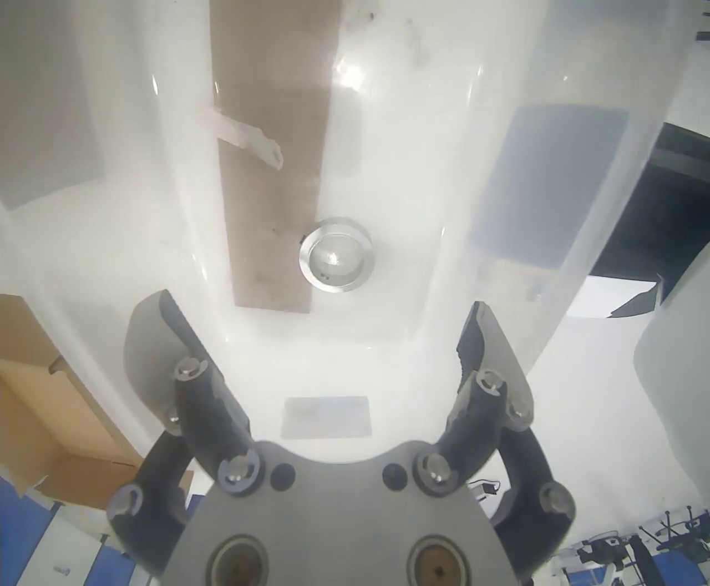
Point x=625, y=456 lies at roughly 168 cm from the camera.
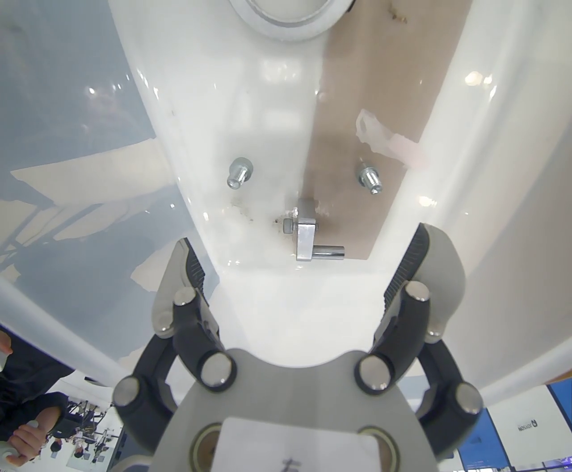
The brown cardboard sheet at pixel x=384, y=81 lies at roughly 10 cm from the camera.
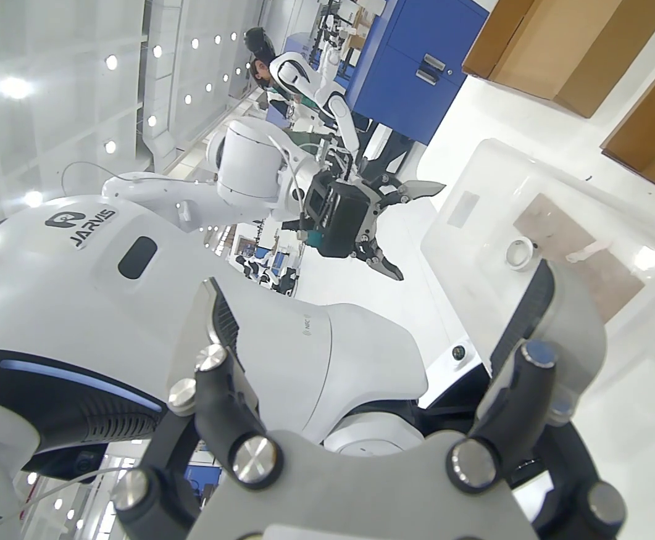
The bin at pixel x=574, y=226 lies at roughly 33 cm from the camera.
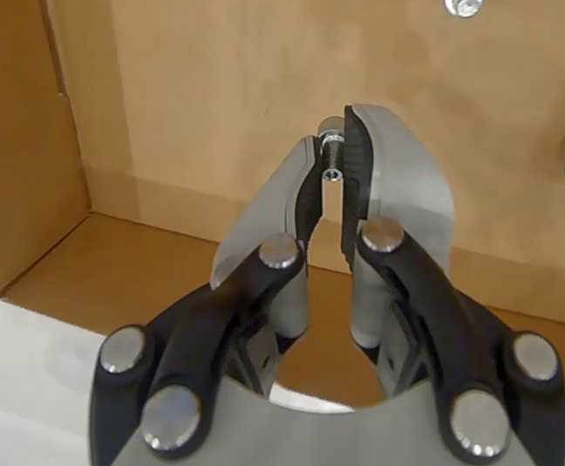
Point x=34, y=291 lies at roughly 21 cm from the camera.
